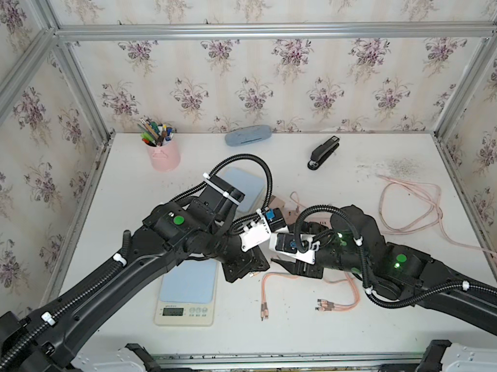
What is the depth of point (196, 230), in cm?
51.1
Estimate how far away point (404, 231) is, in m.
0.979
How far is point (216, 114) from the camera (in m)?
1.200
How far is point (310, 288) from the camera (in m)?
0.880
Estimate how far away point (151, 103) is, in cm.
116.6
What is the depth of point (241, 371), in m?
0.771
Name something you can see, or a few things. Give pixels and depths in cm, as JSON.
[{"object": "black stapler", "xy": [320, 154], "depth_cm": 110.4}, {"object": "blue glasses case", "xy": [248, 134], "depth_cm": 118.1}, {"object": "coloured pens bunch", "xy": [156, 135], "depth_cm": 107.3}, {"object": "pink pen holder cup", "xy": [166, 157], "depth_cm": 105.5}]
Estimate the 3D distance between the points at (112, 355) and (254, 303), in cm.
34.7
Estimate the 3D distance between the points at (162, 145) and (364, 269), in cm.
69.8
